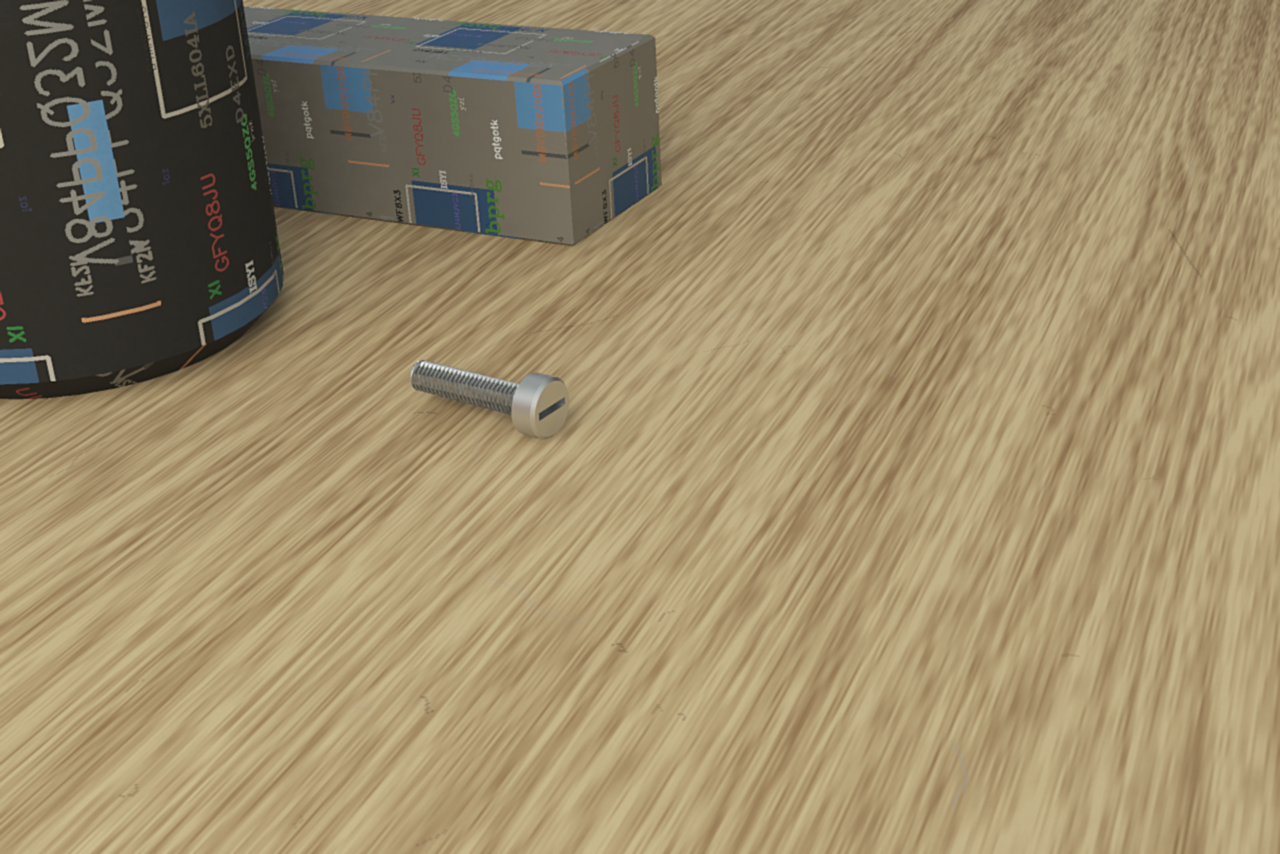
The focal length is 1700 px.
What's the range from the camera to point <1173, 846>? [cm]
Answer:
20.0 centimetres
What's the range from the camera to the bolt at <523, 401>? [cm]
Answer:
29.8 centimetres
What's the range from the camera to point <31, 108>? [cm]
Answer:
30.1 centimetres
